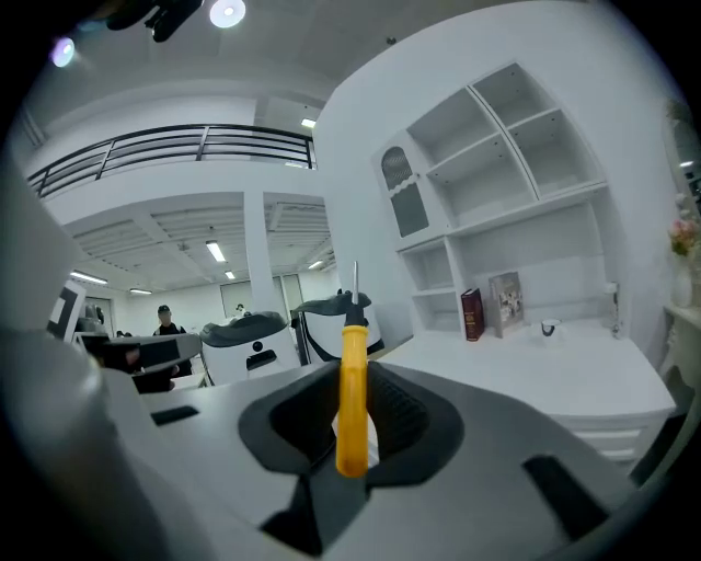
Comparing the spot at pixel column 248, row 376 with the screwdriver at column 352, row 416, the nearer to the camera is the screwdriver at column 352, row 416.
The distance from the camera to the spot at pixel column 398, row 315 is 1339 mm.
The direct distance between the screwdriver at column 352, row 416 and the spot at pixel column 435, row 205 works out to 843 mm.
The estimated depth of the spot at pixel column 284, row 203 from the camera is 2039 mm.
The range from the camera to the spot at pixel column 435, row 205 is 695 mm.
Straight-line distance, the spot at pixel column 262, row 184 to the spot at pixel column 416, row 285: 1996 mm.
